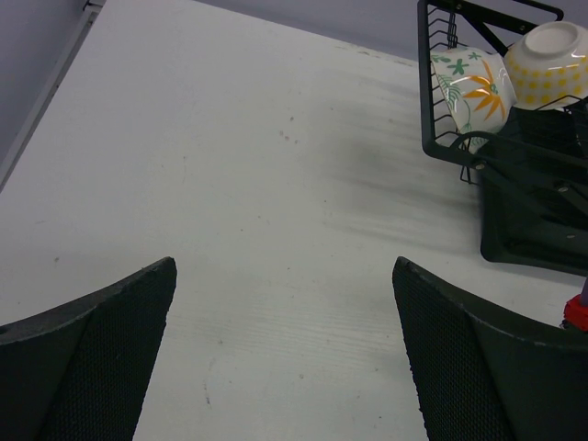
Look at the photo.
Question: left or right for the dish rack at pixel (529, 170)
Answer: Right

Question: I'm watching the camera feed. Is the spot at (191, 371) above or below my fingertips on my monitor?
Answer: Below

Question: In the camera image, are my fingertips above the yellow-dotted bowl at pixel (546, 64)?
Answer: No

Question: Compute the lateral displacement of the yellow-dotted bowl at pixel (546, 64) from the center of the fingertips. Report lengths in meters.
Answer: 0.295 m to the right

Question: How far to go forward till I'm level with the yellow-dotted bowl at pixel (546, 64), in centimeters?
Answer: 32.6 cm

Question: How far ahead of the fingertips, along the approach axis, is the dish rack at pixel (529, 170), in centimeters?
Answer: 18.0 cm

